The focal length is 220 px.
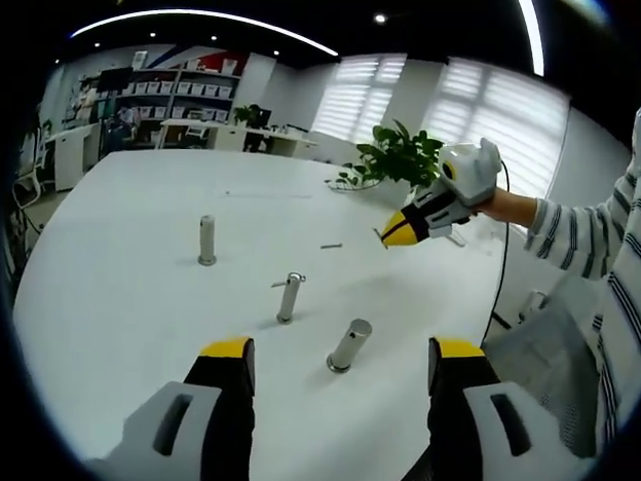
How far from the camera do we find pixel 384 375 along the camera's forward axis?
19.6 centimetres

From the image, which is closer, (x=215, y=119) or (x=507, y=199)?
(x=507, y=199)

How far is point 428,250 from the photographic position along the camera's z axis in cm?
57.2

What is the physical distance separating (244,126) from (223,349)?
3.528m

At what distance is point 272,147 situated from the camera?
3.600 meters

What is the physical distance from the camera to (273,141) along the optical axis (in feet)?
11.745

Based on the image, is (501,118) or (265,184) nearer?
(265,184)

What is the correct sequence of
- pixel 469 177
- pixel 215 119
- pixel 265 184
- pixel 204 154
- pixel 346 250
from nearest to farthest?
1. pixel 469 177
2. pixel 346 250
3. pixel 265 184
4. pixel 204 154
5. pixel 215 119

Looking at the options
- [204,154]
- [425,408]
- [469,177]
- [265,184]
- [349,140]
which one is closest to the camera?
[425,408]

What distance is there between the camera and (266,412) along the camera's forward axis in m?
0.134

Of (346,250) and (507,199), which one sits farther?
(346,250)

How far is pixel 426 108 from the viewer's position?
7.130ft

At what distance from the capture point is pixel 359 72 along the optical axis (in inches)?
117.92

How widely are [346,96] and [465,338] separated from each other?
13.354 ft

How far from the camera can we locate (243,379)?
0.243ft

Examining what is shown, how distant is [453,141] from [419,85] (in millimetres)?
988

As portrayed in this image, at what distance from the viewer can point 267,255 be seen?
0.331 metres

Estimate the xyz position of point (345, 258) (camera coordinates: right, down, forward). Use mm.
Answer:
(46, 33, 393)

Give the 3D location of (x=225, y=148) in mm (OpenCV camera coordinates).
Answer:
(-1271, -1209, 2502)

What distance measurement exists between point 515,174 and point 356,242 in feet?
7.571

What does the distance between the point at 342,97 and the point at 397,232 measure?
4019mm

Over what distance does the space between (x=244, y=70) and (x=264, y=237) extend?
5.337 meters

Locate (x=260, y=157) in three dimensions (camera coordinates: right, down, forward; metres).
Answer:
(-0.298, -0.402, 0.983)
